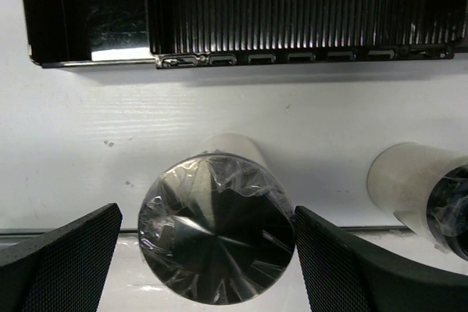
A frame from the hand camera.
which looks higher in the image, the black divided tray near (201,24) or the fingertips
In the image, the black divided tray near (201,24) appears higher than the fingertips.

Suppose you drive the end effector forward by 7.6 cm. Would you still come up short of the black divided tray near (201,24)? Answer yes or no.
Yes.

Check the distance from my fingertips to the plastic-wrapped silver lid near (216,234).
My estimate: 30 mm.

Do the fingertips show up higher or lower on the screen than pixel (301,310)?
In the picture, the fingertips appear higher than pixel (301,310).

